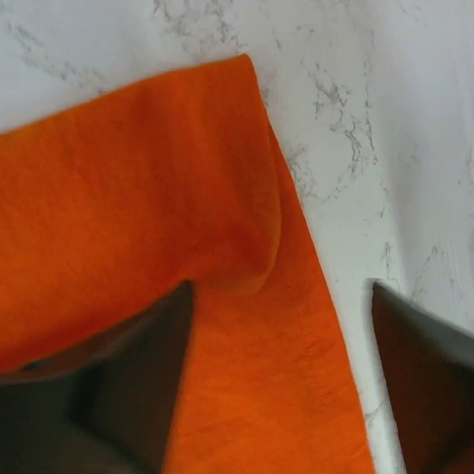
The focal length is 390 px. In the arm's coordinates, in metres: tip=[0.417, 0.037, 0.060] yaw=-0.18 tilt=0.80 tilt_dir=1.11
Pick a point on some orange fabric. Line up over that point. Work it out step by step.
Orange fabric: pixel (152, 187)
Going straight down, the gripper lands at: (258, 273)
Error right in the image ≈ -0.047 m
Error up in the image ≈ 0.040 m
Image right, in the arm's axes = (cos(yaw), sin(yaw)) = (cos(-0.18), sin(-0.18)) = (0.984, -0.179)
Image up, in the arm's axes = (-sin(yaw), cos(yaw)) = (0.179, 0.984)
Move = error right × image right + error up × image up = -0.047 × (0.984, -0.179) + 0.040 × (0.179, 0.984) = (-0.039, 0.048) m
New position = tip + move = (0.417, 0.037) + (-0.039, 0.048) = (0.378, 0.085) m
Length of the move = √((-0.039)² + 0.048²) = 0.062 m
Already lined up (within 0.02 m)? 0.062 ≥ 0.02, so no
